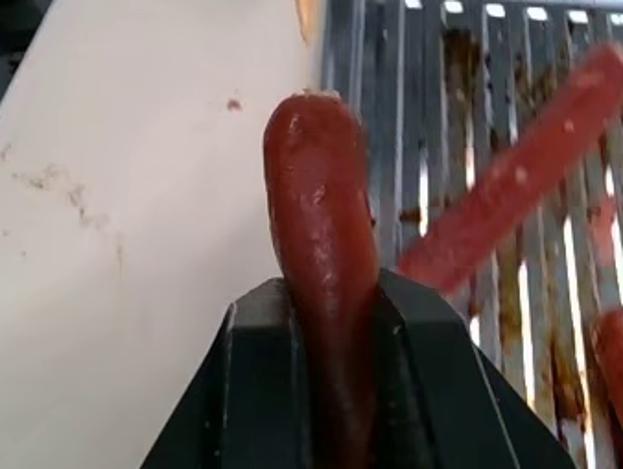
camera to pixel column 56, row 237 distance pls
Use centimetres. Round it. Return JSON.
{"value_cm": 19}
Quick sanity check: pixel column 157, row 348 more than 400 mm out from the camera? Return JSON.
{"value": false}
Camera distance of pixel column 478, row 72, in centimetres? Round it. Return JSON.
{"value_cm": 21}
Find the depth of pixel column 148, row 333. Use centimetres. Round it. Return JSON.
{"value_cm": 17}
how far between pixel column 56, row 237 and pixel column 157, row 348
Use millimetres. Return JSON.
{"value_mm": 42}
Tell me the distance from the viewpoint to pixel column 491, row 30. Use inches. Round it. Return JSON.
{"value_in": 8}
